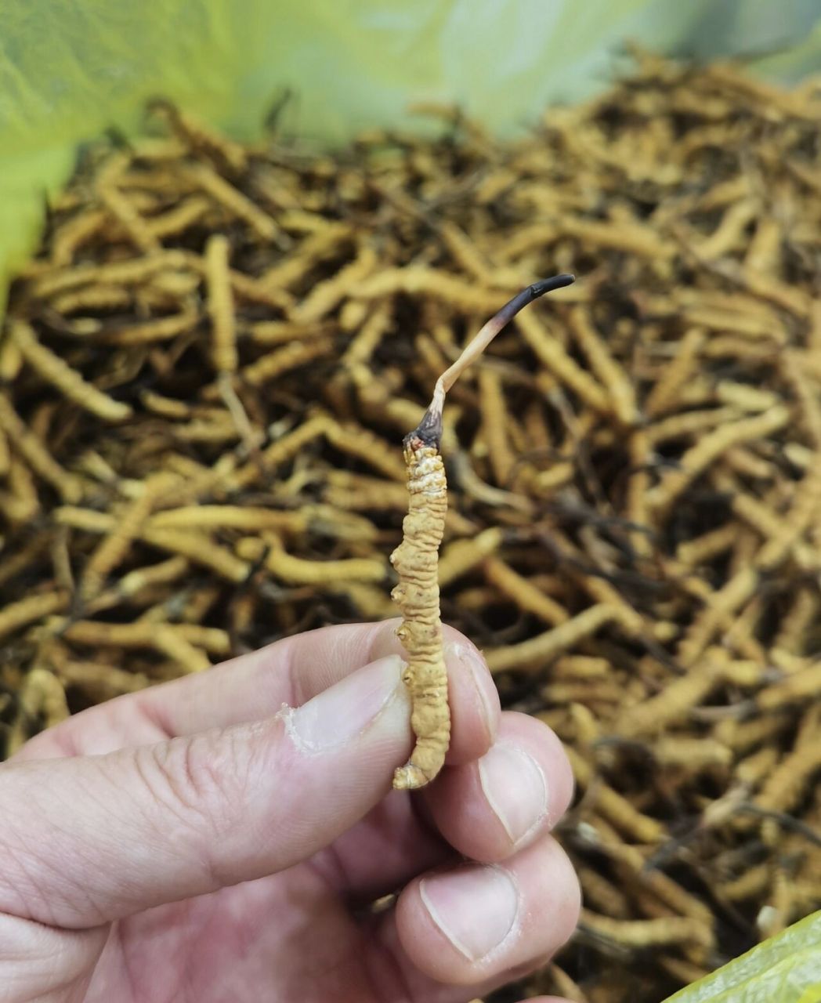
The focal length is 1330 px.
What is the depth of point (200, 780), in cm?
18.4
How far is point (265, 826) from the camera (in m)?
0.187
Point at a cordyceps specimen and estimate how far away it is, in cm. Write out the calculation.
Pixel: (427, 552)
Edge pixels: (399, 788), (527, 287)
Size in the image = √((527 − 399)² + (788 − 287)²) = 517 px
Physical size ≈ 6.9 cm
Distance = focal length × physical size ÷ size in the image = 1330 × 6.9 ÷ 517 = 17.8 cm
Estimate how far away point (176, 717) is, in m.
0.235
